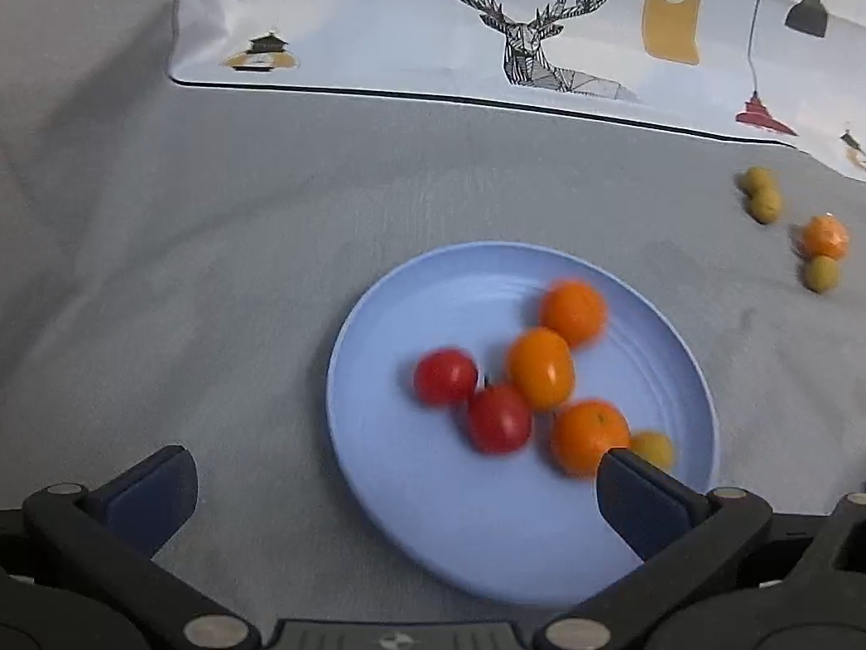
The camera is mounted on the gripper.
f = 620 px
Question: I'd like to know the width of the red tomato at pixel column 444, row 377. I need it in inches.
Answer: ~1.2 inches

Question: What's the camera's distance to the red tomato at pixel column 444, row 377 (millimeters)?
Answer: ~283 millimeters

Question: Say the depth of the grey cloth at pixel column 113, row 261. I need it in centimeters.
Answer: ~32.5 centimeters

